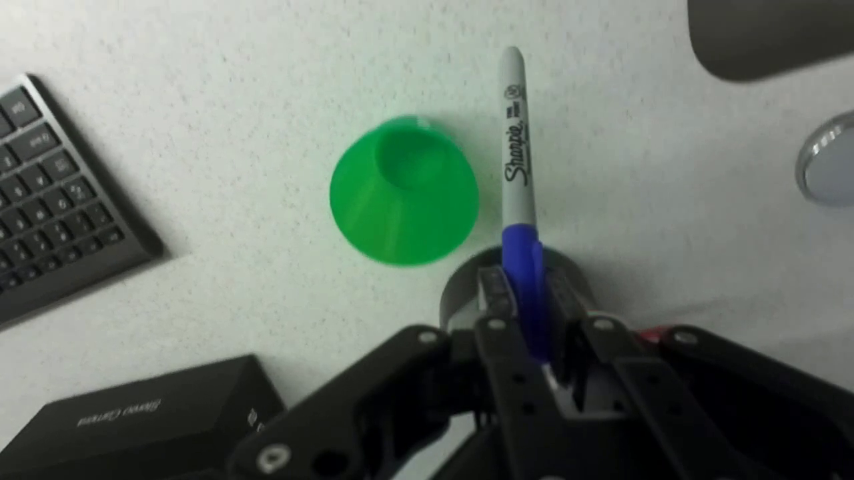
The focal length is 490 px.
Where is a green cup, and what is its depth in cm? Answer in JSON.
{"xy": [404, 185], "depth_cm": 30.7}
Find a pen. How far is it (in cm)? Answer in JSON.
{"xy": [520, 239], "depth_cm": 16.8}
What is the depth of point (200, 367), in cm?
41.1
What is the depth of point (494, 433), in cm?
8.8
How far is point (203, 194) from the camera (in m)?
0.34
